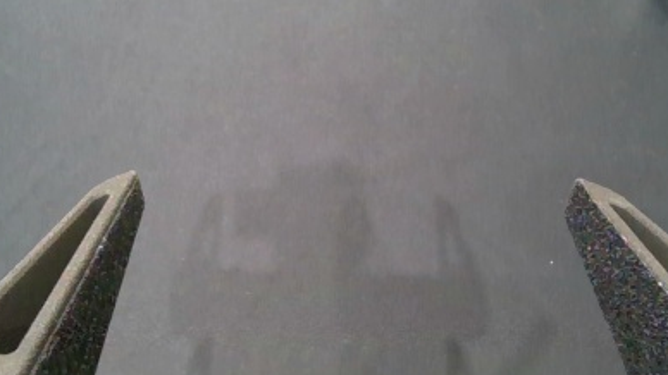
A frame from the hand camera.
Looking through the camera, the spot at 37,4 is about 301 millimetres away.
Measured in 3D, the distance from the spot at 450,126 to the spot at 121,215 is 200 millimetres.
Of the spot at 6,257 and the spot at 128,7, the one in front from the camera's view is the spot at 6,257.
